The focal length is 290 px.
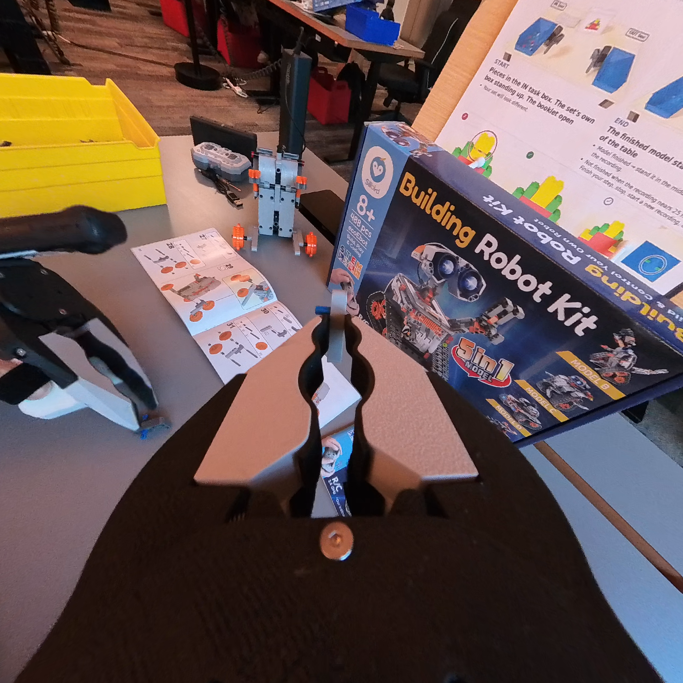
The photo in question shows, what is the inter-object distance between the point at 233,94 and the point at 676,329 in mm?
3525

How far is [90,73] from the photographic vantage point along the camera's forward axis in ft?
7.317

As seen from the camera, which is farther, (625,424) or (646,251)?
(625,424)

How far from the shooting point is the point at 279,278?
1.461ft

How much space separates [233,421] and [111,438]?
11.08 inches

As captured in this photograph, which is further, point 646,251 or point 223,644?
point 646,251

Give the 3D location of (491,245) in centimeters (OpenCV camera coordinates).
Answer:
(12.1, -7.8, 23.2)

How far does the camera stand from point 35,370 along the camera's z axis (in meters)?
0.221

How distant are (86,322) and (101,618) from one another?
303 mm

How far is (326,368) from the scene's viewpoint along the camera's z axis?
0.369 meters

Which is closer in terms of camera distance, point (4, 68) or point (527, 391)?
point (527, 391)

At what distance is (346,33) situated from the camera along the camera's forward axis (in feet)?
5.659

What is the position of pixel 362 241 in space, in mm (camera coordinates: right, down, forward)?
(25, -121, 345)

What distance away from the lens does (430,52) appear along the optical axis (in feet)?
7.703

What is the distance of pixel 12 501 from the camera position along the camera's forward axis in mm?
233

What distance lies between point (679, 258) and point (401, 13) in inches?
267.42

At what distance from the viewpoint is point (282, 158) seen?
0.420 meters
